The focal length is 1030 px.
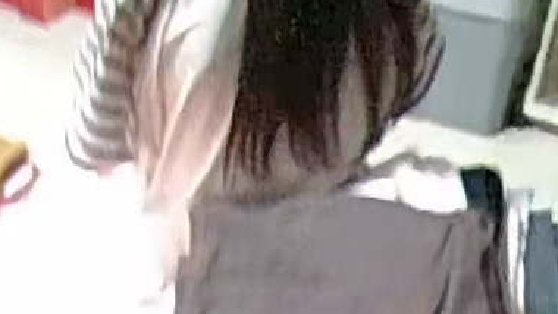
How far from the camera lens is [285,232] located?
2.964 ft

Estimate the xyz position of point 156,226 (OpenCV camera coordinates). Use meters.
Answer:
(-0.134, 0.076, 1.126)

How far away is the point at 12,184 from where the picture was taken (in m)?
1.218

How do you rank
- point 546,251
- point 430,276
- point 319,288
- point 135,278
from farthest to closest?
point 135,278 → point 546,251 → point 319,288 → point 430,276

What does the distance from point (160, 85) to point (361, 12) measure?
0.232 m

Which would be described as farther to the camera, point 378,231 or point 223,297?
point 223,297

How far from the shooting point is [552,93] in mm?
2613

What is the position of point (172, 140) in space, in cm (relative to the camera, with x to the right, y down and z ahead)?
(-9.7, -1.5, 94.1)

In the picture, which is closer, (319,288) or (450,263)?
(450,263)

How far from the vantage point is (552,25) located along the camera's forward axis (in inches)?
94.51

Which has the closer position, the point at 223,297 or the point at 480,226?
the point at 480,226

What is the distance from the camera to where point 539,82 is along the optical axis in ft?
8.408

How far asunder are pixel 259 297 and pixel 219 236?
2.60 inches

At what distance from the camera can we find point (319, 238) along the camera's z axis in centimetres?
88.0

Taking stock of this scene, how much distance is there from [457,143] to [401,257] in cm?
136.8

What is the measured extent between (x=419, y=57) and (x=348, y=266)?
298 millimetres

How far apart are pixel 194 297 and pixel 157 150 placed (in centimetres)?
14.8

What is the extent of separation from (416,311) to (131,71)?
335 mm

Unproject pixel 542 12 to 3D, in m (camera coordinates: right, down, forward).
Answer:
(0.585, -0.321, 2.346)

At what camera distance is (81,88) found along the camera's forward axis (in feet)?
3.236

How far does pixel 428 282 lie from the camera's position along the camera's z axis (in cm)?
80.6

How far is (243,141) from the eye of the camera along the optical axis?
944 millimetres

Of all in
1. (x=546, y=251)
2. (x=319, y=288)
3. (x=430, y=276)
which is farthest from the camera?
(x=546, y=251)
